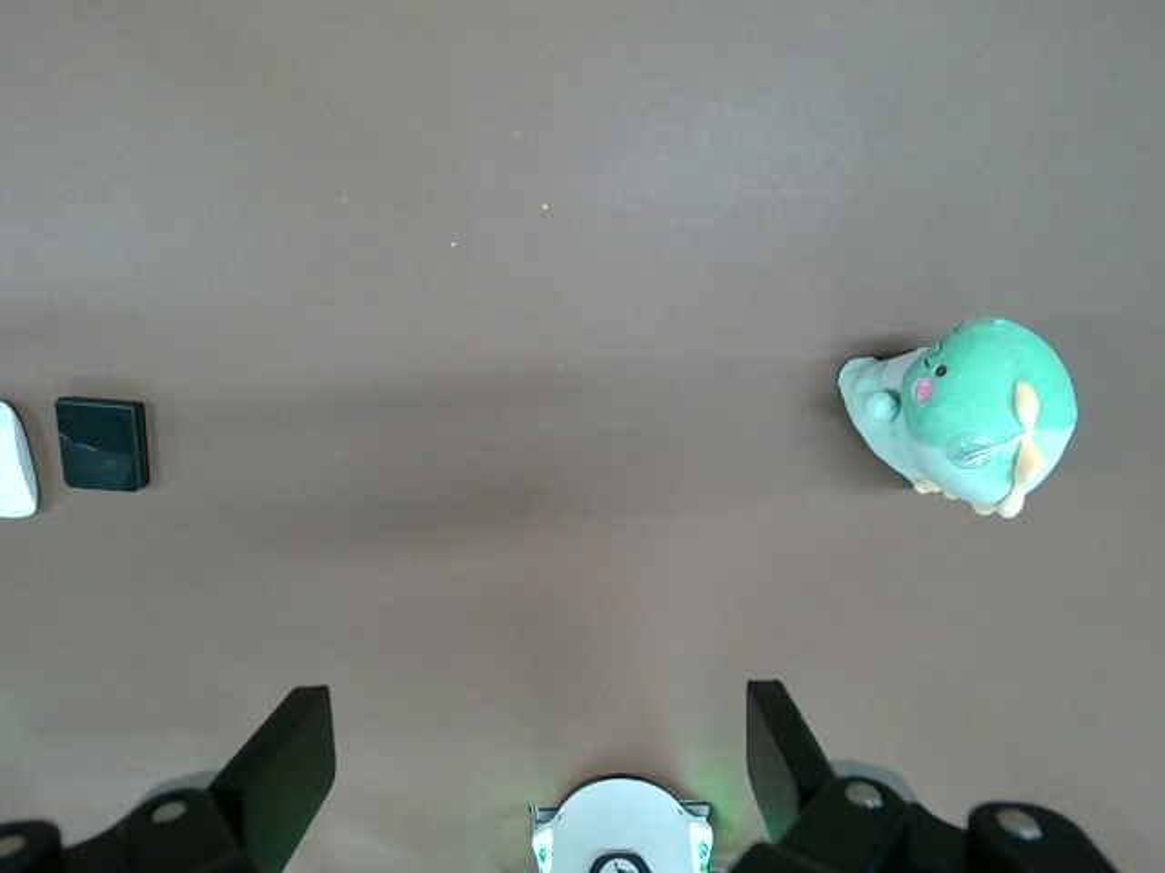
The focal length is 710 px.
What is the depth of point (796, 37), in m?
0.545
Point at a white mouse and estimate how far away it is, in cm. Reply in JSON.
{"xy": [19, 477], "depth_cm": 64.1}
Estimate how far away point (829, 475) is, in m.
0.634
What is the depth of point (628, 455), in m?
0.636
